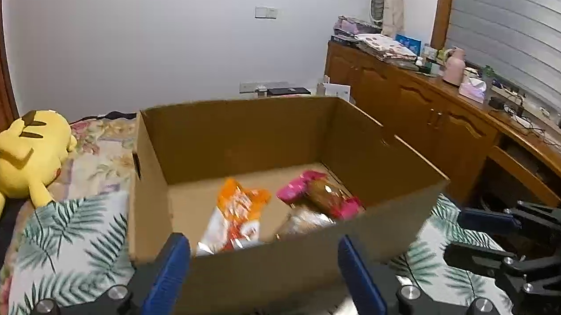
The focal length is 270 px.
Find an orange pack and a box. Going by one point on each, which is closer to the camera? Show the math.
Orange pack: pixel (236, 214), depth ≈ 33.6 cm
Box: pixel (303, 263), depth ≈ 20.8 cm
Comparison: 20.8 < 33.6
Closer to the camera: box
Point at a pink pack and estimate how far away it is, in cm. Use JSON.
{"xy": [320, 194], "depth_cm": 36.9}
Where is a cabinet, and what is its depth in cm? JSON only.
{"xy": [435, 121], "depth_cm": 131.4}
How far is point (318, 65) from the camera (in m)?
2.219
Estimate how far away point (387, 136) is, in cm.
33.1
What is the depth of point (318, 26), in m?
1.993
